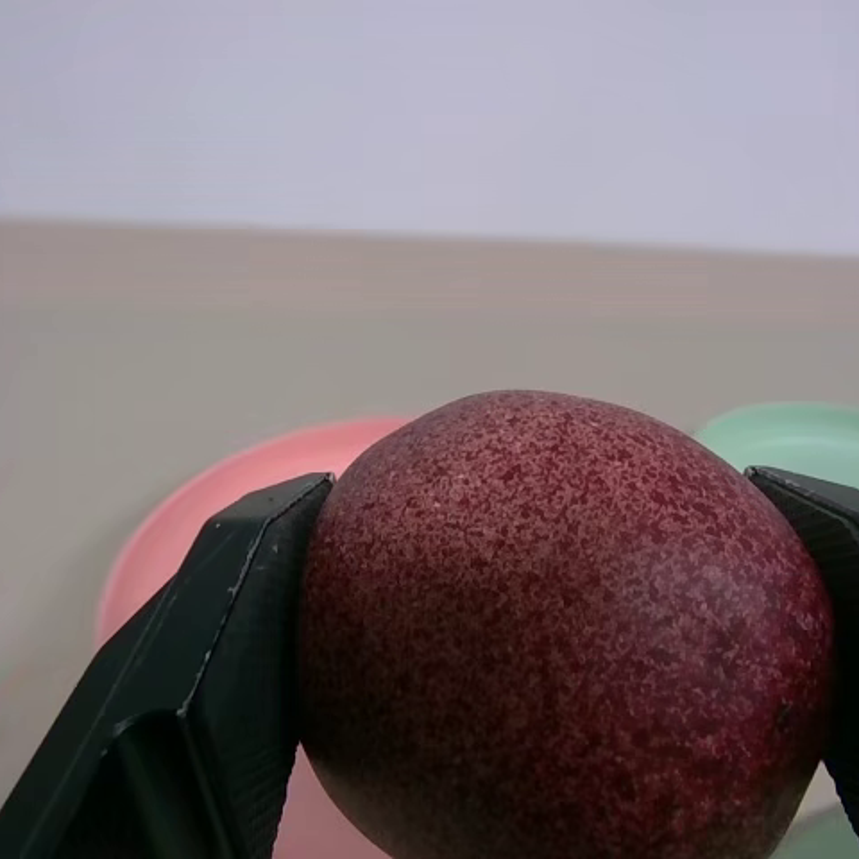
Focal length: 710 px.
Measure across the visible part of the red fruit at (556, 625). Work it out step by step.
True span ≈ 5.6 cm
Edges: (301, 625), (831, 625)
Apparent span = 831 − 301 = 530 px
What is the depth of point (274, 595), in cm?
7.5
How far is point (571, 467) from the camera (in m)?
0.07
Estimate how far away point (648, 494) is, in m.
0.07
